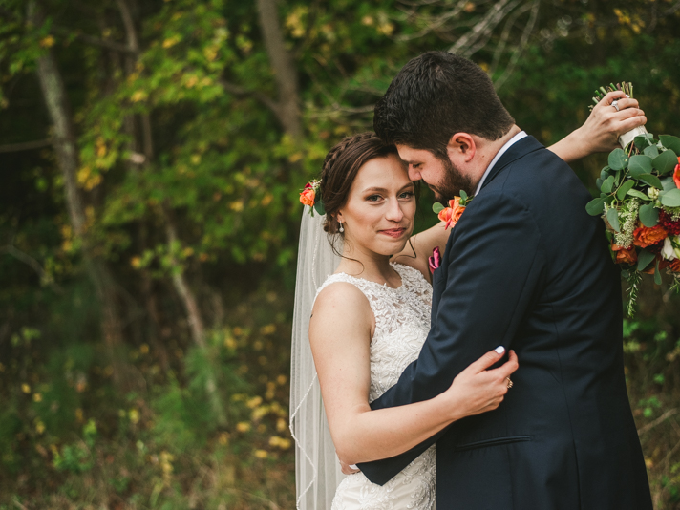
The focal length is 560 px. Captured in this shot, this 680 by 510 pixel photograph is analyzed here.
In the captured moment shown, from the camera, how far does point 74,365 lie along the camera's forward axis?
287 inches

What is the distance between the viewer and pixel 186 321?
888 cm

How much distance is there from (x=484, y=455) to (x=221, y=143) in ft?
18.5

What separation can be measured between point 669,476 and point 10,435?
20.7 ft

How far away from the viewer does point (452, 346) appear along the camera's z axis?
172 cm

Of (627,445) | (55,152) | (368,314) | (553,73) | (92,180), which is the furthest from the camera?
(55,152)

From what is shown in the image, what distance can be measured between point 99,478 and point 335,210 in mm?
4683

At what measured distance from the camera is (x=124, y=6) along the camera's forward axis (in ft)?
22.2

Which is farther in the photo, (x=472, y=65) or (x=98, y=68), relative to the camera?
(x=98, y=68)

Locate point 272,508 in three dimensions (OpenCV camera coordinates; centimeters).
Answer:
(-59, 222, 491)

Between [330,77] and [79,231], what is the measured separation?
3.84 meters

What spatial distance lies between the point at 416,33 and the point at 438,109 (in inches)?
145

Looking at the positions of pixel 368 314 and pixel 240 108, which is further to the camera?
pixel 240 108

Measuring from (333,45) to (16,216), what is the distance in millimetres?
6581

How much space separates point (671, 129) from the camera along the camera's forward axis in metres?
4.58

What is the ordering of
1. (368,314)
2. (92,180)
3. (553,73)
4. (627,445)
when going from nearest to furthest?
(627,445), (368,314), (553,73), (92,180)

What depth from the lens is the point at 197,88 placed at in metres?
5.49

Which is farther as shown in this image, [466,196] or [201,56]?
[201,56]

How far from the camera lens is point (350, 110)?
16.5 ft

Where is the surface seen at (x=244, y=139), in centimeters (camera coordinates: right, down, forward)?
(-111, -133, 647)

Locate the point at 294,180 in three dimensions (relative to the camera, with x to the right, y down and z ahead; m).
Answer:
(-0.46, -0.76, 5.74)

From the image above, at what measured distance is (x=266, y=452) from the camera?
6.04 m

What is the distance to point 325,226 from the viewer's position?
107 inches
